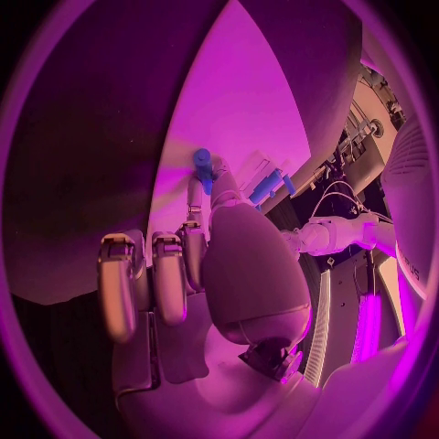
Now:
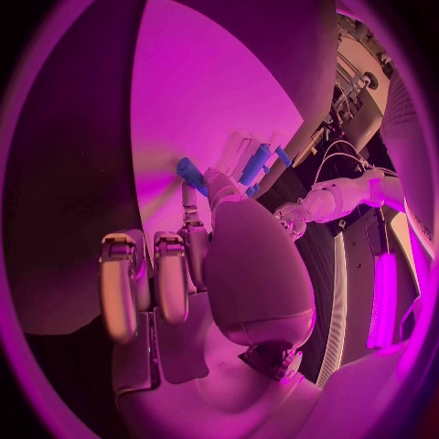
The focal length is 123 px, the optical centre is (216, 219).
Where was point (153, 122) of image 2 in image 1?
[193, 112]
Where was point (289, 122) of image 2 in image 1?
[299, 154]
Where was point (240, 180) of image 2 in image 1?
[249, 197]
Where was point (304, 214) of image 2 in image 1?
[298, 244]
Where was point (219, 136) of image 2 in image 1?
[243, 150]
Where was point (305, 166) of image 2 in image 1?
[302, 200]
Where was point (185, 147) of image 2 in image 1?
[212, 150]
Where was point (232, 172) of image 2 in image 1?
[245, 187]
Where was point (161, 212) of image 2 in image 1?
[170, 209]
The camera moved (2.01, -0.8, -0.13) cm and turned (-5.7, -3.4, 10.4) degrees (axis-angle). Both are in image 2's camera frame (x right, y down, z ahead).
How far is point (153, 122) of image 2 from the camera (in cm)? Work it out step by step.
Same point in image 1: (193, 112)
Lens distortion: too large to triangulate
Depth ≈ 6.5 cm
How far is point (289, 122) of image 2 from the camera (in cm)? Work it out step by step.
Same point in image 1: (299, 154)
Lens distortion: too large to triangulate
Depth ≈ 19.3 cm
